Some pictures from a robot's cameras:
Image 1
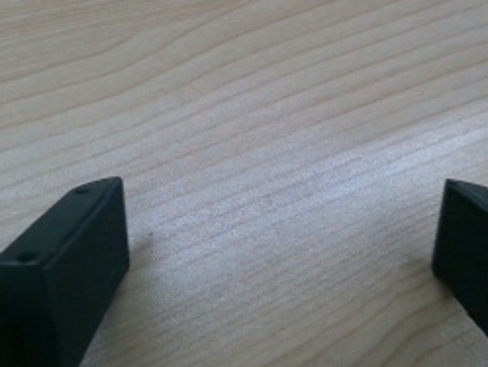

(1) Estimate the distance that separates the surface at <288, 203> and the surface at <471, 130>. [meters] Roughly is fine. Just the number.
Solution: 0.06
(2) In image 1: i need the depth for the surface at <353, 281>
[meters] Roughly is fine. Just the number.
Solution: 0.10
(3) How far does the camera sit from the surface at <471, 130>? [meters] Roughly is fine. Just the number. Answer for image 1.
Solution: 0.12
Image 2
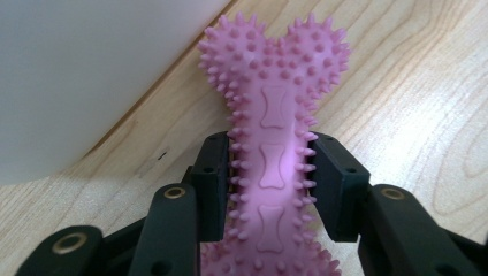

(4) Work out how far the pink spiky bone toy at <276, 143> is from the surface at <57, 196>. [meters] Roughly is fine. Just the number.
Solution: 0.11
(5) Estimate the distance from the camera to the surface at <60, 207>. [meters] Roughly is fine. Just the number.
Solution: 0.12
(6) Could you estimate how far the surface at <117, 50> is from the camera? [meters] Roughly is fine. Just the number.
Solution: 0.08
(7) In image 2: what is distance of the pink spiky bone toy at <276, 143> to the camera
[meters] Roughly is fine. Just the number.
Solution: 0.08
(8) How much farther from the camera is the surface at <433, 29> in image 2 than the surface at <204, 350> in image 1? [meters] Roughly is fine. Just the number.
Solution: 0.02
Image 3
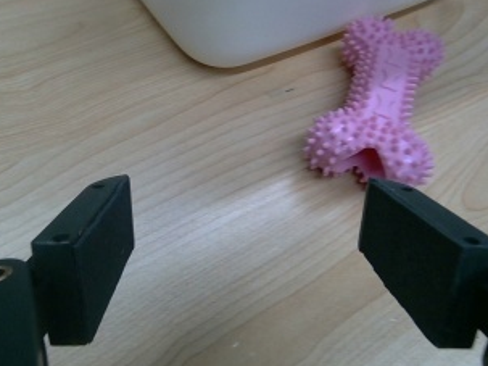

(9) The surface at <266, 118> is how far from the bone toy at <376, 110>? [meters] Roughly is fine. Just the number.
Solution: 0.06
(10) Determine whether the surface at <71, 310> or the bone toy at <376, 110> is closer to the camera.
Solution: surface at <71, 310>
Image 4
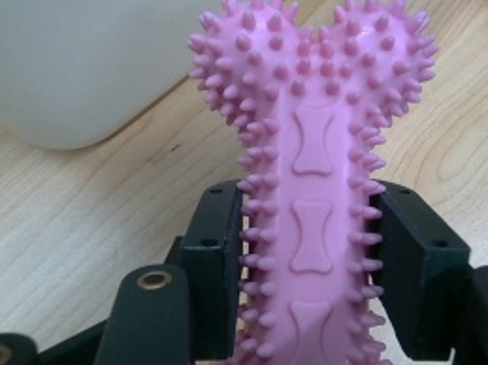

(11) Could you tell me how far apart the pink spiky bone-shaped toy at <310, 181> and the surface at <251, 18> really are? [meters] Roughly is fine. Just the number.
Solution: 0.04
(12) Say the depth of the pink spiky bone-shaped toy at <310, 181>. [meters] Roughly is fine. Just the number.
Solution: 0.08
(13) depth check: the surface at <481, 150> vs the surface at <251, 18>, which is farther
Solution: surface at <481, 150>
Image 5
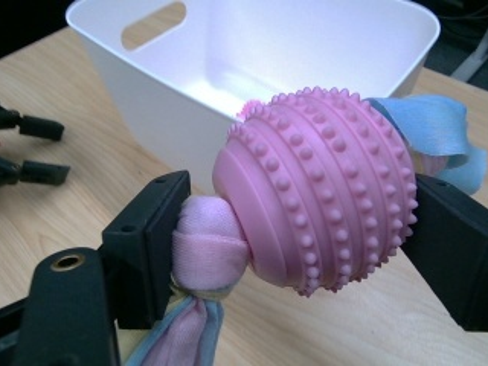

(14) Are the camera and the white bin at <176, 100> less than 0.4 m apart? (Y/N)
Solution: Y
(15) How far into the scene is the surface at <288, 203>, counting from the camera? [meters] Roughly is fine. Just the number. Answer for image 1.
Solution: 0.11
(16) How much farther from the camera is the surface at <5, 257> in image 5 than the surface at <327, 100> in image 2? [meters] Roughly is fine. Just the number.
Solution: 0.20
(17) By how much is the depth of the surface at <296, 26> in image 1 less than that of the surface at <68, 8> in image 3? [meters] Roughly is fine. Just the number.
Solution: 0.09
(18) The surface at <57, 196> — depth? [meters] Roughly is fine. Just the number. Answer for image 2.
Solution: 0.12
